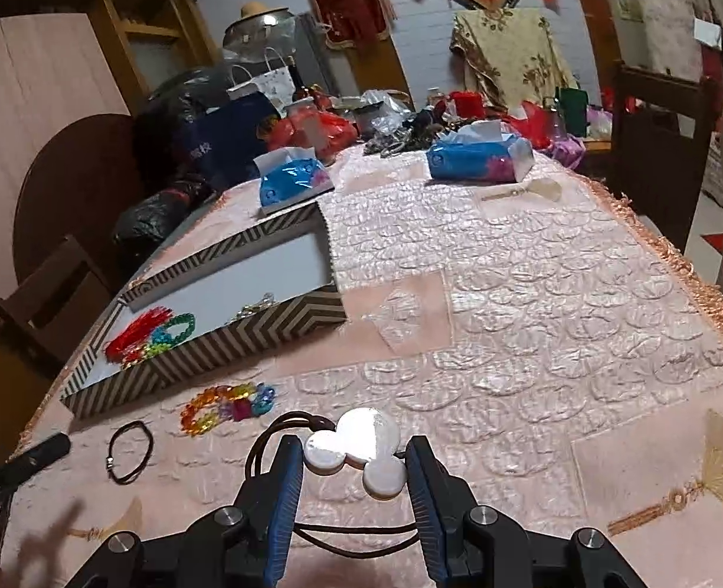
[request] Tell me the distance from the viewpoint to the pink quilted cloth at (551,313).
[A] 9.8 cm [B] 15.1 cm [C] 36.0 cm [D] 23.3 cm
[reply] D
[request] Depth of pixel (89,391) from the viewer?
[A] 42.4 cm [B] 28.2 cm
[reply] B
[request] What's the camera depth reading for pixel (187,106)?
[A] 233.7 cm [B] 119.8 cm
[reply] B
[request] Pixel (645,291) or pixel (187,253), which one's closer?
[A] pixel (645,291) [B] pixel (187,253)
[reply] A
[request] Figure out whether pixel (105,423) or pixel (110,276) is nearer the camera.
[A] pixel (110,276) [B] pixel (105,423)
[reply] B
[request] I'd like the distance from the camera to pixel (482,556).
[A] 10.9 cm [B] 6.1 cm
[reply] B
